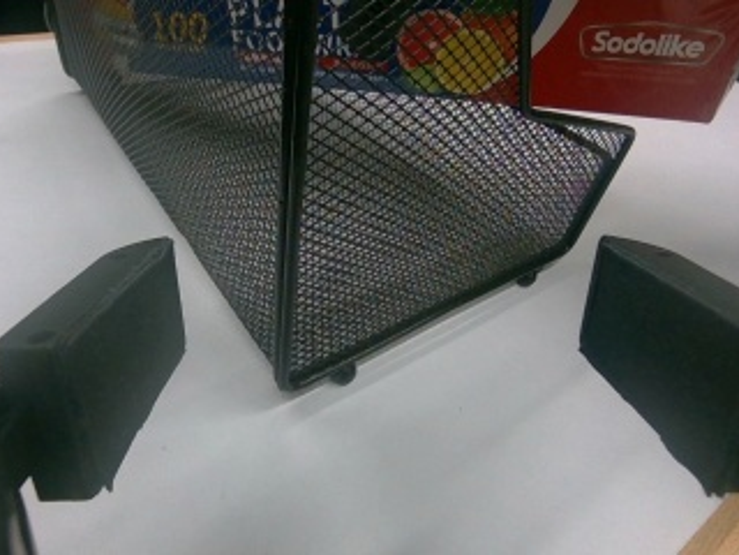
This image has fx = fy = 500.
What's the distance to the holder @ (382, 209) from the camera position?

around 0.150 m

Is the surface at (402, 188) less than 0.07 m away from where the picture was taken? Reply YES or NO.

NO

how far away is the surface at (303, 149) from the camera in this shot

around 0.115 m

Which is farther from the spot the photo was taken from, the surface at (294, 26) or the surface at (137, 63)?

the surface at (137, 63)

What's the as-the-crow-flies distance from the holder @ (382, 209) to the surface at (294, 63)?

around 0.057 m

